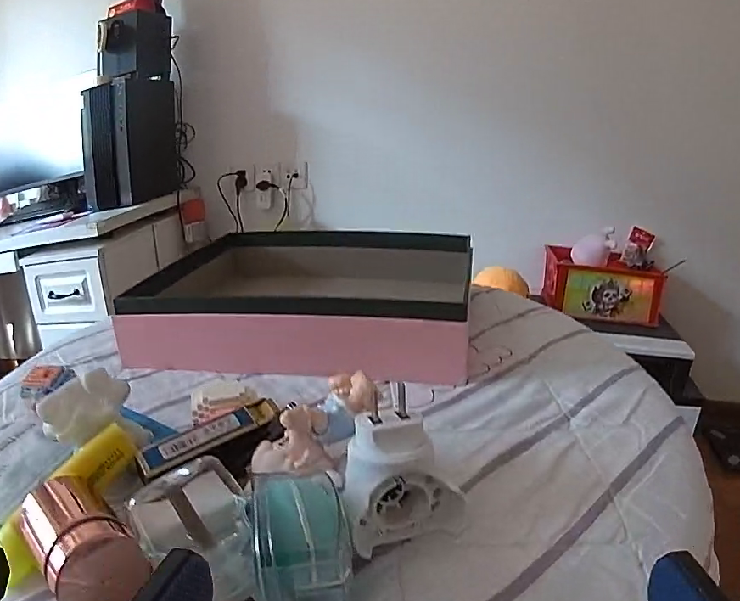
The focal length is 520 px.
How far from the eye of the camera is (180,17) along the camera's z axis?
150.3cm

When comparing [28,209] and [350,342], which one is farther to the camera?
[28,209]

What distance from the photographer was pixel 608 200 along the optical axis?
1.469 metres

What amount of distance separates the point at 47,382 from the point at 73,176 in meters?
1.582

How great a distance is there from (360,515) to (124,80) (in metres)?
1.447

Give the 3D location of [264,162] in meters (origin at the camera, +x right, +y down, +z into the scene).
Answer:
(-0.337, -0.446, 1.610)

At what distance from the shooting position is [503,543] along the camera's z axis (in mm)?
209

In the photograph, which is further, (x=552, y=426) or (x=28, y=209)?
(x=28, y=209)

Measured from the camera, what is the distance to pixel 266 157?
5.261ft

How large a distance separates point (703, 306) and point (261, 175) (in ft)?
4.915

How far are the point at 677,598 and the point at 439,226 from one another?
5.048 feet

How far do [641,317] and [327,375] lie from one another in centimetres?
124.7

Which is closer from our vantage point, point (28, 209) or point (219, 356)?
point (219, 356)

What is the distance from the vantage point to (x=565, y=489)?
24.3 centimetres

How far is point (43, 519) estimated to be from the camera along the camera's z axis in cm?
17.4

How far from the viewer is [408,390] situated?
0.355 meters

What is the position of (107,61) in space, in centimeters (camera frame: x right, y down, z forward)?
(-77.0, -73.4, 128.5)

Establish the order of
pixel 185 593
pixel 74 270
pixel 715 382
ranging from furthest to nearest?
pixel 715 382, pixel 74 270, pixel 185 593

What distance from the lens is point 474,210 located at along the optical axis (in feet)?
5.093

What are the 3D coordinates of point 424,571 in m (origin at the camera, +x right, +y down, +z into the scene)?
(0.021, 0.111, 0.195)

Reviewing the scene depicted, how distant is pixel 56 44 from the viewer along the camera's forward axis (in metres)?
1.584

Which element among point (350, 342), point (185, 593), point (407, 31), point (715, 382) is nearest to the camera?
point (185, 593)

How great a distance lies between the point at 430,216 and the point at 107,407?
141.4cm
